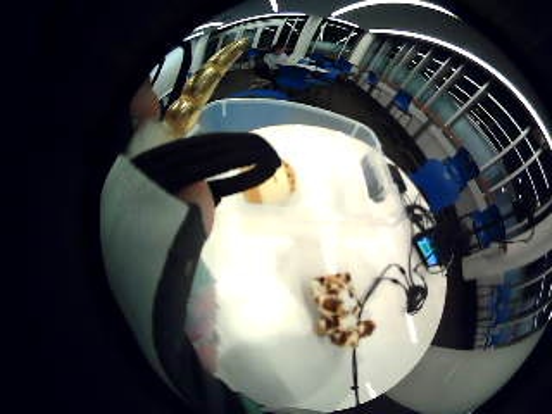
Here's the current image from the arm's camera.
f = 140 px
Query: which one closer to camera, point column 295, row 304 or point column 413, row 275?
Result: point column 295, row 304
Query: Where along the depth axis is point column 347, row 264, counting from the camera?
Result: about 0.333 m
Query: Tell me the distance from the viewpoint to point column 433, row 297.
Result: about 0.348 m
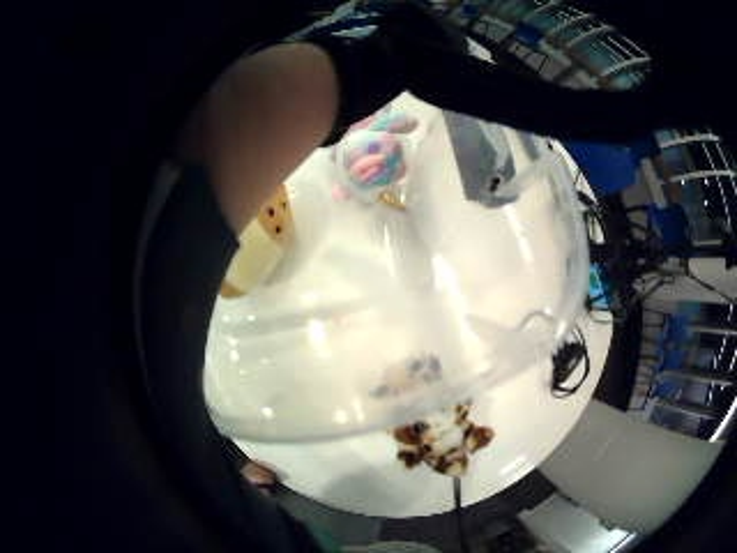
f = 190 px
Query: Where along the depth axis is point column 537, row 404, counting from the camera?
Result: about 0.278 m
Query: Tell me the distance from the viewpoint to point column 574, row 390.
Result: about 0.217 m
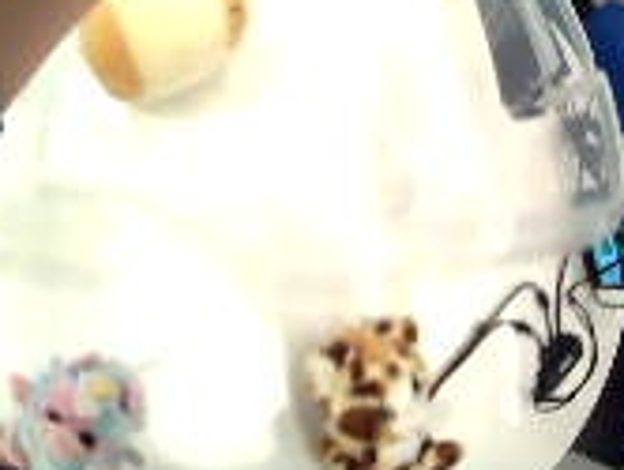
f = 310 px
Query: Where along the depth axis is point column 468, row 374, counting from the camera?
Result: about 0.291 m
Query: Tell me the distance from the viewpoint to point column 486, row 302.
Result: about 0.292 m
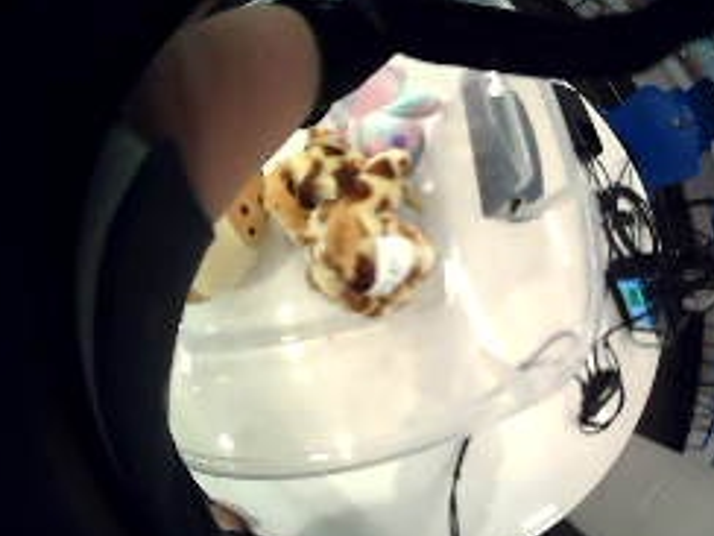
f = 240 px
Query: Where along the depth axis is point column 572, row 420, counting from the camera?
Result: about 0.205 m
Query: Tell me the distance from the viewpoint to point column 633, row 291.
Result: about 0.166 m
